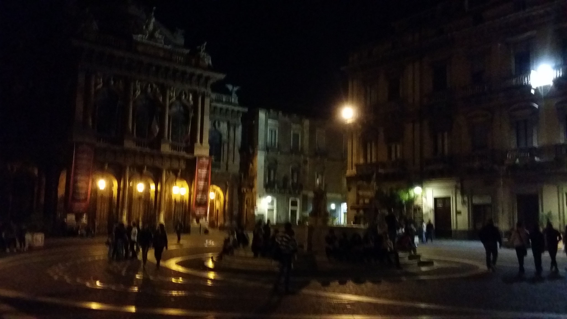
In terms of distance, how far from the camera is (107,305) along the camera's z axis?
33.5ft

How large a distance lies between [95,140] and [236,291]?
26.9 meters

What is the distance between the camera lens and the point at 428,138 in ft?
116

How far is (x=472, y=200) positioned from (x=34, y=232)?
26.0 m

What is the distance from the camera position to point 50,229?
108 ft

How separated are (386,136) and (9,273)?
28.4 m

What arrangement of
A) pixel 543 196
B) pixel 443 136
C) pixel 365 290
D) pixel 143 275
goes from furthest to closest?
1. pixel 443 136
2. pixel 543 196
3. pixel 143 275
4. pixel 365 290

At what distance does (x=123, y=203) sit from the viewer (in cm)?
3666

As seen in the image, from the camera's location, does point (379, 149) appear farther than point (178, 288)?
Yes

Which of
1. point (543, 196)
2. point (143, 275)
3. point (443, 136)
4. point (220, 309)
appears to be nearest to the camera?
point (220, 309)

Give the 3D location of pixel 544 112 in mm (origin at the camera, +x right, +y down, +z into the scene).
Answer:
(15350, -2763, 29266)

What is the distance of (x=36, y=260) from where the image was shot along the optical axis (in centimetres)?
1884

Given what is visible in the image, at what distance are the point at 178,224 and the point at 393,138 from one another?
17.5m

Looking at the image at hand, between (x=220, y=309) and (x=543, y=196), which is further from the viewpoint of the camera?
(x=543, y=196)

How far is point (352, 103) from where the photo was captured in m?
40.8

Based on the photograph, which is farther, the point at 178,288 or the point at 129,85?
the point at 129,85

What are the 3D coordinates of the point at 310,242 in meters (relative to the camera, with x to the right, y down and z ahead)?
(0.95, 2.96, 17.72)

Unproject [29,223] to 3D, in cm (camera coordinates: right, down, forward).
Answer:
(-1400, 352, 2739)

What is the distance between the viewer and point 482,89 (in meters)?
32.4

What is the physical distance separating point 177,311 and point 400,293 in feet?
18.0

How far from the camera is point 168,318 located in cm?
898

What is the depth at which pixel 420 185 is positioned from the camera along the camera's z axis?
34.9m

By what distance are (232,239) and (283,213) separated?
105 feet
